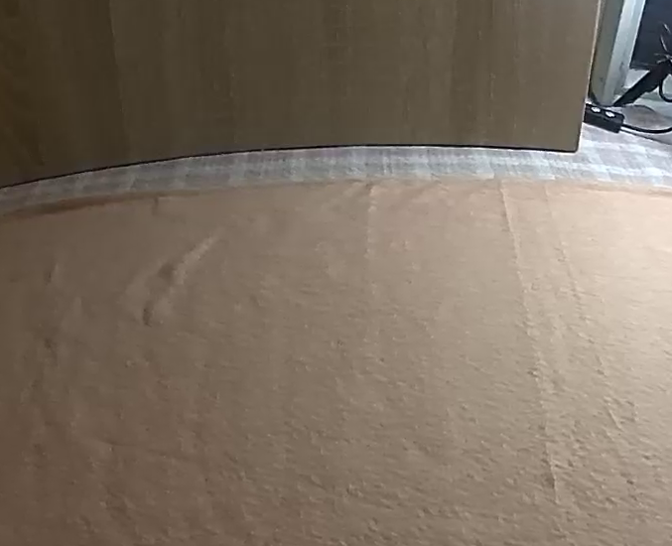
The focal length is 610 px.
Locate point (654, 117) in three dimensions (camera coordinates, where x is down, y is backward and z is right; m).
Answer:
(-0.170, -0.538, 0.304)

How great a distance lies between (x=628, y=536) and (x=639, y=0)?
18.99 inches

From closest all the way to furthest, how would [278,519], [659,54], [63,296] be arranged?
[278,519] < [63,296] < [659,54]

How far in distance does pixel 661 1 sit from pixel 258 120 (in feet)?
1.306

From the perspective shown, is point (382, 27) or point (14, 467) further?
point (382, 27)

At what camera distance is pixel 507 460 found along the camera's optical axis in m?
0.275

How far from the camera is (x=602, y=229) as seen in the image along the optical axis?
40.4 cm

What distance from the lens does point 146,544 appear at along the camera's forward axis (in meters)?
0.259

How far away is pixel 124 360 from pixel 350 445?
149 millimetres

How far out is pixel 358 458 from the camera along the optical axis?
28.5cm

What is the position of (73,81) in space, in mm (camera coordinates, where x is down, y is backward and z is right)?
(-173, -478, -230)

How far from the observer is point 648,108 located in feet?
1.809

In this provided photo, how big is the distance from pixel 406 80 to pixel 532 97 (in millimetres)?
102

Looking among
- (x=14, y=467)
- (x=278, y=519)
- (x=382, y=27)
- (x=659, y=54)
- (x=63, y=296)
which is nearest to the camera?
(x=278, y=519)

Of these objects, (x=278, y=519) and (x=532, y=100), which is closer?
(x=278, y=519)

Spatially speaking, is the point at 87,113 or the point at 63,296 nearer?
the point at 63,296

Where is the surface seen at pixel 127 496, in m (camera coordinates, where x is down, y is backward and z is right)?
(0.105, -0.279, -0.108)

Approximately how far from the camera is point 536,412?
0.965ft

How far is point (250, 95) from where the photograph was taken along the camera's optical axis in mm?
485

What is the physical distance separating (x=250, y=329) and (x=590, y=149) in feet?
1.091

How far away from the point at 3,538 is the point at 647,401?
1.167 feet

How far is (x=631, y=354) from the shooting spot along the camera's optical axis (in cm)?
31.8

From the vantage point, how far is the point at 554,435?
283 mm
